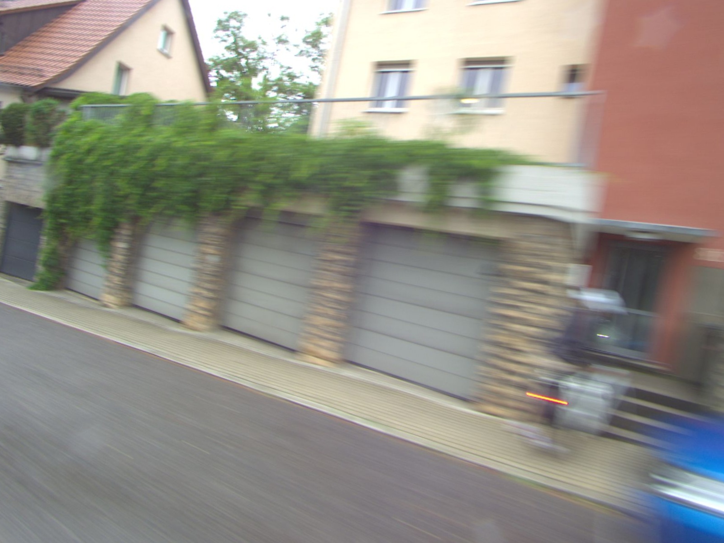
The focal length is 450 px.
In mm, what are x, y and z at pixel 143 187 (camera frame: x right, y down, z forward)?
(-4494, -1657, 9296)

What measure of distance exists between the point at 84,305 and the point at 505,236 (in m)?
9.33

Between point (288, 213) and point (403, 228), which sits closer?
point (403, 228)

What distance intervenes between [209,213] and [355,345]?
12.6 ft

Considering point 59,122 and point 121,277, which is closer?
point 121,277

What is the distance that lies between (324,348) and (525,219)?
3436 mm

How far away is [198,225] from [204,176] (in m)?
1.27

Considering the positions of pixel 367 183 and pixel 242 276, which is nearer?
pixel 367 183

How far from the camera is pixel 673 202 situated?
26.7 ft

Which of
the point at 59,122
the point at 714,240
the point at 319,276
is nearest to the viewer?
the point at 319,276

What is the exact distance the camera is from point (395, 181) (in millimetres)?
6351

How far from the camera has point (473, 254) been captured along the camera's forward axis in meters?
6.21

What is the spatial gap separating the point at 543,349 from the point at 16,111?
48.4ft

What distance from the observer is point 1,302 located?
364 inches

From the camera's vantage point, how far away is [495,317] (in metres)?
5.89

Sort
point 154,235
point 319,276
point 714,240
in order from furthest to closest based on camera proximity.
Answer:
point 154,235 > point 714,240 > point 319,276

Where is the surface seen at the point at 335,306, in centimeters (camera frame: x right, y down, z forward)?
(-41, 52, 690)

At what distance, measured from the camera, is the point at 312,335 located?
23.1 feet

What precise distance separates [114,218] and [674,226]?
11.3m

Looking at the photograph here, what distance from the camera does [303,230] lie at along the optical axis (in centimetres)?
780

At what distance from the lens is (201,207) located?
9.02 meters

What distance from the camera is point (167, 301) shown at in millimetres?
9512

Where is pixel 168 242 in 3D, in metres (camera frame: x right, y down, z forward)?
(-4.19, -0.60, 9.71)
